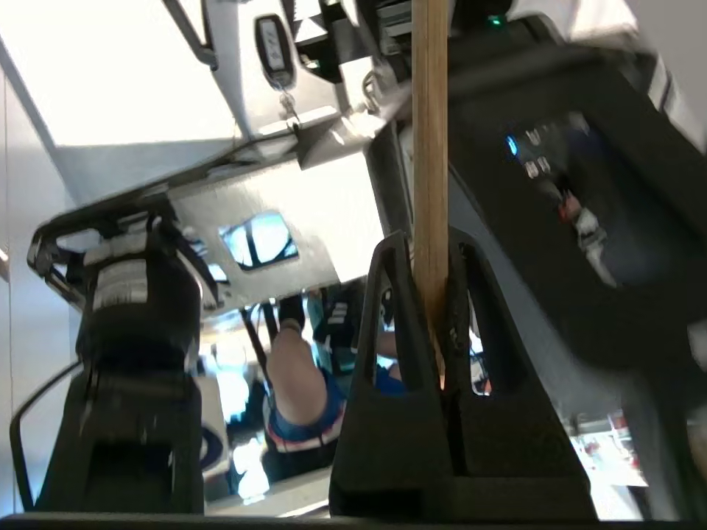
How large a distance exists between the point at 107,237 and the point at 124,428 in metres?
0.147

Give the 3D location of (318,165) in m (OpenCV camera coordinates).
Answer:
(-0.025, -0.074, 0.359)

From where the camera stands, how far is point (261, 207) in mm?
380

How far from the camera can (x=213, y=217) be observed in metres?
0.381

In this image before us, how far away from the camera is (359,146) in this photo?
353 mm

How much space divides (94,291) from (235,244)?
10.8 cm

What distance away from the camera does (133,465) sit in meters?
0.310

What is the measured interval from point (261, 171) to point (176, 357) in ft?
0.488

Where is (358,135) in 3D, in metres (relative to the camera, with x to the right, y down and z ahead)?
(0.004, -0.096, 0.355)

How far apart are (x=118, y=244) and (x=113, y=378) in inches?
4.09

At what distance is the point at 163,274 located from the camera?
369mm

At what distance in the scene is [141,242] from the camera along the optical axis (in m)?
0.371

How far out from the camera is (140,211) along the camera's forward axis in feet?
1.213

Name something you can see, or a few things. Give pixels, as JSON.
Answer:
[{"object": "person", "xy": [292, 368]}]

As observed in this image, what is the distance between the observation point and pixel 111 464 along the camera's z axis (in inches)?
11.98
